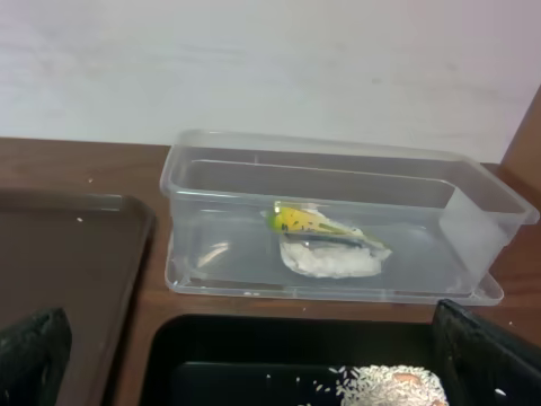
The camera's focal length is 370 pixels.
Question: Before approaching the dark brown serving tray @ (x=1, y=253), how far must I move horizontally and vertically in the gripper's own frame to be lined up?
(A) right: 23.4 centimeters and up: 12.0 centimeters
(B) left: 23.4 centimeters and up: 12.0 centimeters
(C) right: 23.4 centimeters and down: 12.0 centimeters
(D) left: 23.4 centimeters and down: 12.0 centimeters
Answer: (D)

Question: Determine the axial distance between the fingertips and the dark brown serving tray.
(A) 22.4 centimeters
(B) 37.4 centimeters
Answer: (A)

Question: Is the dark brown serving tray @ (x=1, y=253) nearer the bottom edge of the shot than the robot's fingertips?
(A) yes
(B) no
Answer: (B)

